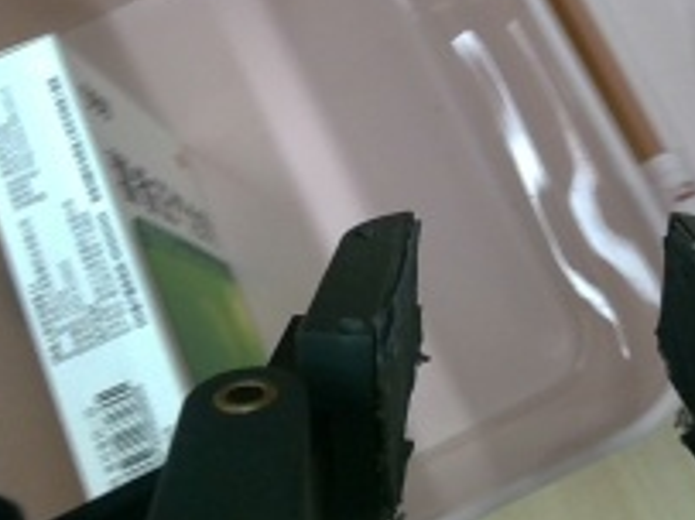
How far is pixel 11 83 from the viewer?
20.2cm

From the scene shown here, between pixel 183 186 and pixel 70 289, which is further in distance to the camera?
pixel 183 186

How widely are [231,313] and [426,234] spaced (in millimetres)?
74

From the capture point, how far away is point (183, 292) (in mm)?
212

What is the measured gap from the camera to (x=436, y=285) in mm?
269

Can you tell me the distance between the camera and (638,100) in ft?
0.483

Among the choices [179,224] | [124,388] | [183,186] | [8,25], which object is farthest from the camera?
[8,25]

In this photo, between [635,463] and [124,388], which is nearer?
[124,388]

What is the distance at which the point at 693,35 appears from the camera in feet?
0.552

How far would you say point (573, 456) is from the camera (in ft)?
0.443

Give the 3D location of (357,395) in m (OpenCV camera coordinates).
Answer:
(0.001, 0.014, 0.076)

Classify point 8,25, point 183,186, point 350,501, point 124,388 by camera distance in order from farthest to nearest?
point 8,25 > point 183,186 > point 124,388 > point 350,501

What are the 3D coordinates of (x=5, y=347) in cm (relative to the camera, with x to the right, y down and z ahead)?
(-8.4, 2.1, 20.3)

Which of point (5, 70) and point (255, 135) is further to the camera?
point (255, 135)

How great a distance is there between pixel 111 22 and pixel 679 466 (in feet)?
0.895

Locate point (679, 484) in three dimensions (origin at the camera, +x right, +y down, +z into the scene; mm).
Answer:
(115, 78, 247)

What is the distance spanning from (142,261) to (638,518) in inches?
7.18

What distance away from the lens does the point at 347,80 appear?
0.288m

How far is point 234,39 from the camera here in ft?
0.978

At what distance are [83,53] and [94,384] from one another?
17.1cm

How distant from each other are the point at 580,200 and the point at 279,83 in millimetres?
158

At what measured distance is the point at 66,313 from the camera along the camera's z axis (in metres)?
0.189

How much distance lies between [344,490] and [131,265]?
0.401ft
